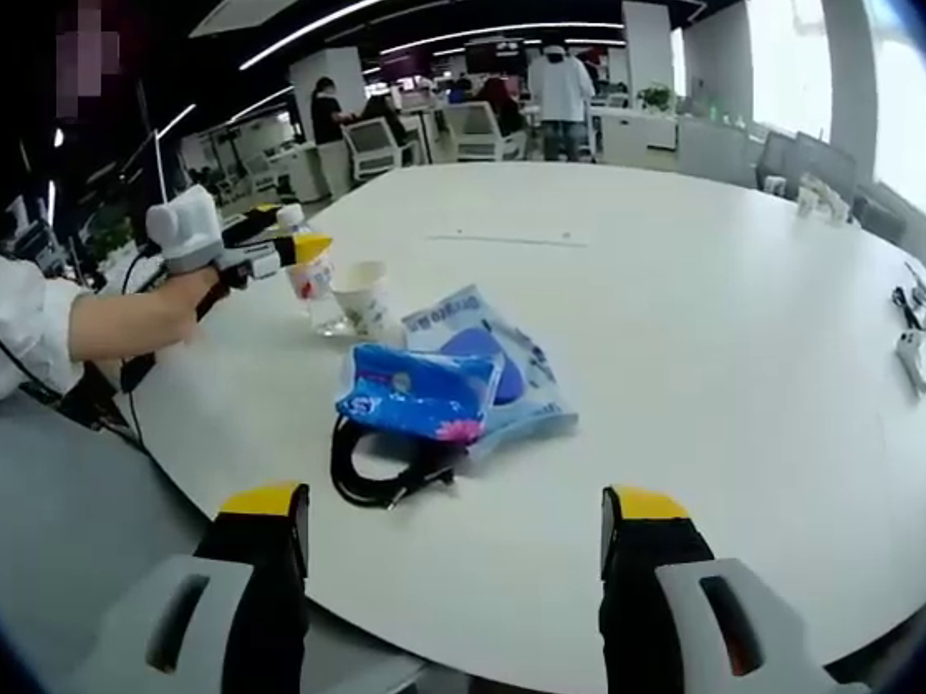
How wide is the blue tissue pack at (433, 396) from the gripper's point of view? -> about 7.2 cm
Work out how far the paper cup at (363, 298) is from the camera's viewpoint. -> about 38.0 cm
What's the z-distance of the blue tissue pack at (433, 396) from the camera? -> about 29.9 cm
camera to the bottle at (308, 277) distance pls -> about 39.0 cm
How far apart are the paper cup at (363, 298) and the bottle at (308, 277) in real space, point to point? -> about 7.9 cm
